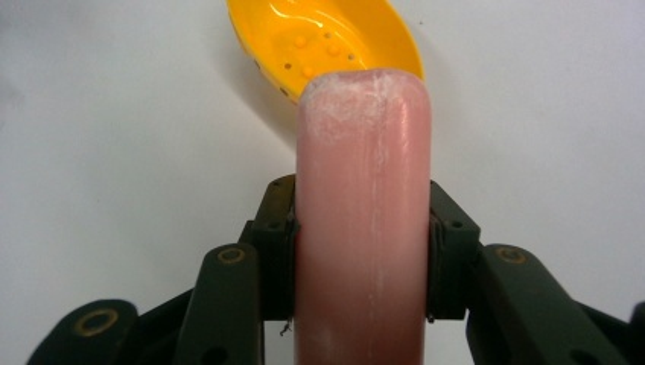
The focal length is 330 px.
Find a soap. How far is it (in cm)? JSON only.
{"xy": [364, 108], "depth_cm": 7.1}
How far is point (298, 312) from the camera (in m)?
0.079
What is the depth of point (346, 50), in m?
0.204
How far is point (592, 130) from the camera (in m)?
0.213
